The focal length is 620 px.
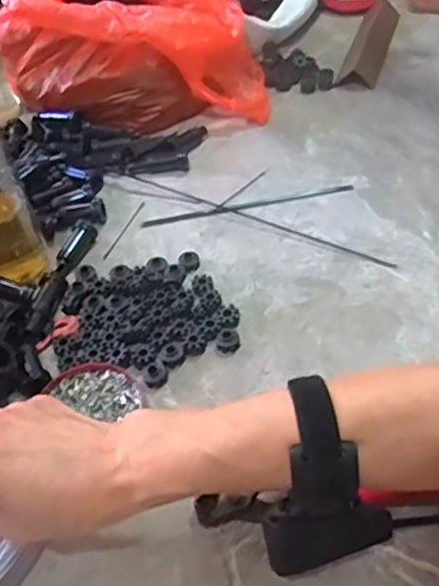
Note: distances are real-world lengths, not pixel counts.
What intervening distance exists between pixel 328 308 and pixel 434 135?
0.278m

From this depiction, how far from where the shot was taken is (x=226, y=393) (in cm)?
47.1

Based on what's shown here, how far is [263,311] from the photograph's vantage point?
0.527m

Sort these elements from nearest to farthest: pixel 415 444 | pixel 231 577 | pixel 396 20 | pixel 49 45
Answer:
pixel 415 444 < pixel 231 577 < pixel 49 45 < pixel 396 20

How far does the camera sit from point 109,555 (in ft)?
1.300

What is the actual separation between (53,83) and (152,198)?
0.188m

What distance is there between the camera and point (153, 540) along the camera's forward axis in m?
0.400

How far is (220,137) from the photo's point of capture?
2.320 feet

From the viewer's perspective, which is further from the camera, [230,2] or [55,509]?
[230,2]

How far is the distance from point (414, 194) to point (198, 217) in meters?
0.216

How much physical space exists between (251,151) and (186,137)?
2.85 inches

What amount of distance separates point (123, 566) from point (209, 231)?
0.312m

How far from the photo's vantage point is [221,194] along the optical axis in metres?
0.637

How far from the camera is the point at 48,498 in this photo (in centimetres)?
32.7

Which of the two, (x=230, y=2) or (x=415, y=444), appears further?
(x=230, y=2)

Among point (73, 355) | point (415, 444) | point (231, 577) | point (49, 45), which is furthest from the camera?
point (49, 45)

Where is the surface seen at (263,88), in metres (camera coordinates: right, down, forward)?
(0.053, -0.245, 0.737)

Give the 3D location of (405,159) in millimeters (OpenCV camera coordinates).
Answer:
(197, -142, 652)

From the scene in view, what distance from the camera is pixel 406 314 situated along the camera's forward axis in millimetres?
512

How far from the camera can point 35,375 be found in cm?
47.6

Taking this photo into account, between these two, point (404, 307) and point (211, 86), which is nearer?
point (404, 307)

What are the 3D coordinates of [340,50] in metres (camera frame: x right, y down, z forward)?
(0.168, -0.337, 0.852)

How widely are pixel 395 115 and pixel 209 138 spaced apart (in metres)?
0.216
